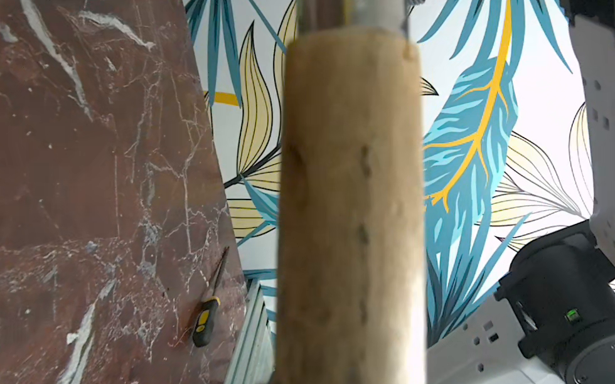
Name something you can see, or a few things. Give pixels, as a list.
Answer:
- held sickle (350, 254)

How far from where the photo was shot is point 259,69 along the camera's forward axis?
0.634 m

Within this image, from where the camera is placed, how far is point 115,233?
1.109ft

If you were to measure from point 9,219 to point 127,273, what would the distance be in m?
0.118

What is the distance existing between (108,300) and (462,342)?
0.289 m

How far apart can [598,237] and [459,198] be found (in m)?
0.374

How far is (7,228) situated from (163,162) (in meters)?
0.200

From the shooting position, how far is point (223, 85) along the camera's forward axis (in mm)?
644

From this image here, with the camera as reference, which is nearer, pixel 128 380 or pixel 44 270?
pixel 44 270

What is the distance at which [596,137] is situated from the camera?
0.249 metres

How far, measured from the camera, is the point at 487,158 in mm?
651

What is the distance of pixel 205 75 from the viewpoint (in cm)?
64.1

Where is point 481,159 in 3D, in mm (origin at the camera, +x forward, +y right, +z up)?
(652, 280, 51)

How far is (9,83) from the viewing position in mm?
247

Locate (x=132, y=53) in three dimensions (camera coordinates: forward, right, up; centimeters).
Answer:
(39.4, -16.0, 12.2)

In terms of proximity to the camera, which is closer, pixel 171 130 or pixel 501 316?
pixel 501 316

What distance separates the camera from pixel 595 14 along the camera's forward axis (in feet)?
0.668

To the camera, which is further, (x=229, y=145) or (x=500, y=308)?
(x=229, y=145)
